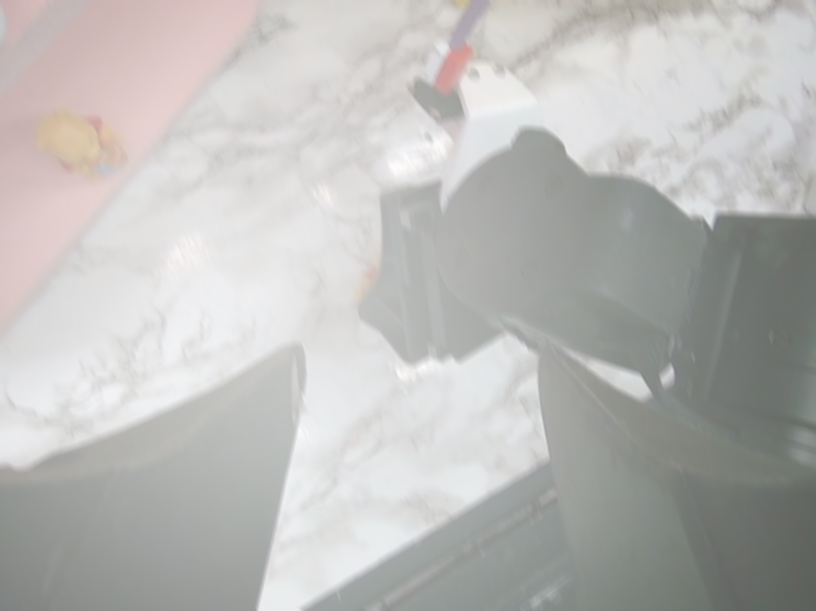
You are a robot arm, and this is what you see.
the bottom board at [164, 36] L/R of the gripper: Left.
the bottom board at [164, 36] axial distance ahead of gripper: 23.6 centimeters.
